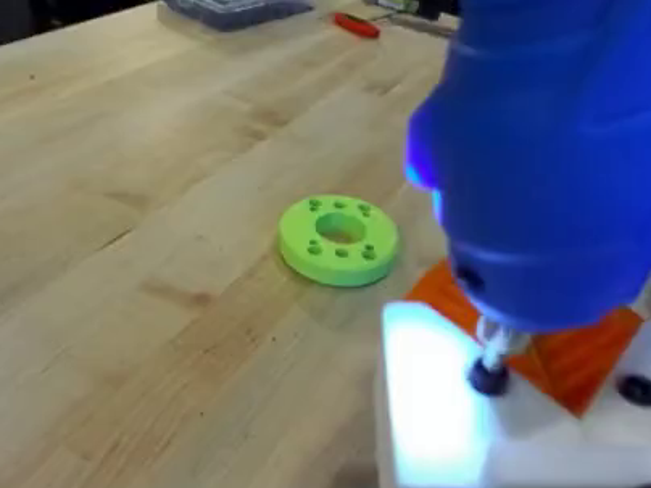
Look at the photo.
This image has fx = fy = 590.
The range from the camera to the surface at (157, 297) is 38.3 centimetres.
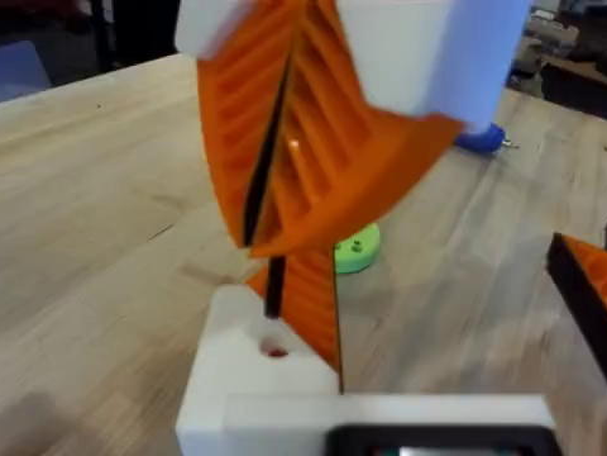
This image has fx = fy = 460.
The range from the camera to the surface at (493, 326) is 38.1 centimetres.
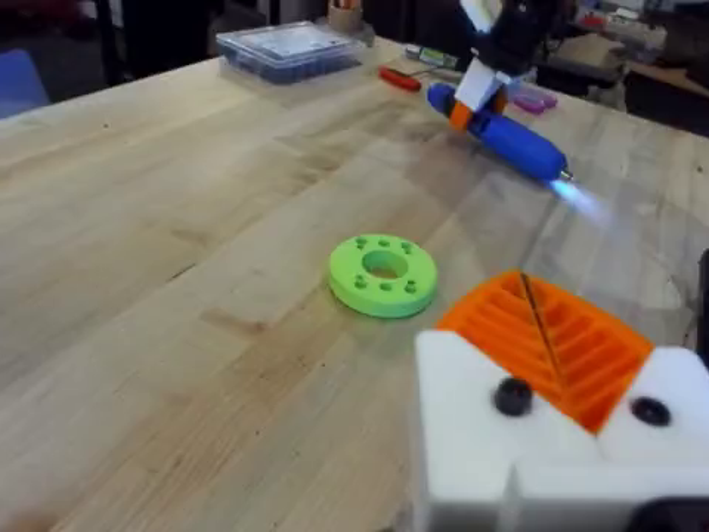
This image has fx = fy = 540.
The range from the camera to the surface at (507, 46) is 57.7 centimetres.
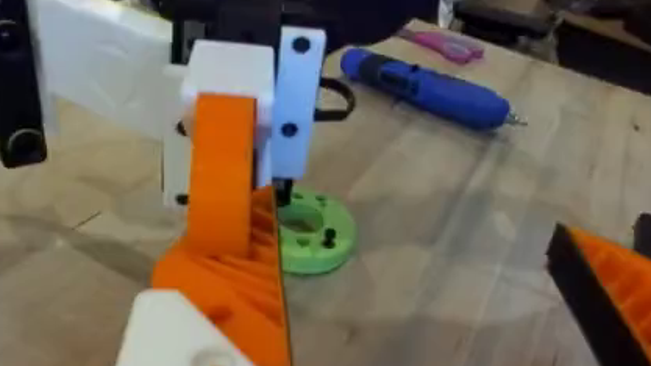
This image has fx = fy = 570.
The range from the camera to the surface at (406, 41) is 88.9 centimetres.
